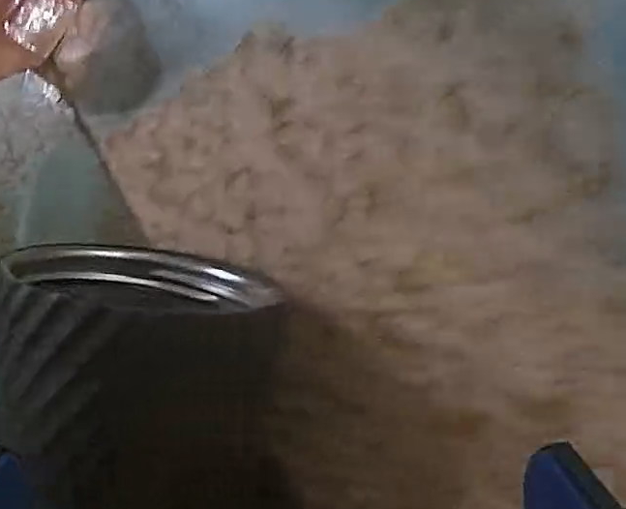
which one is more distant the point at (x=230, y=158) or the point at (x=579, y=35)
point at (x=230, y=158)
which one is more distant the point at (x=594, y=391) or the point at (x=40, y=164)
point at (x=40, y=164)
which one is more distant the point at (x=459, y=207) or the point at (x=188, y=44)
point at (x=188, y=44)
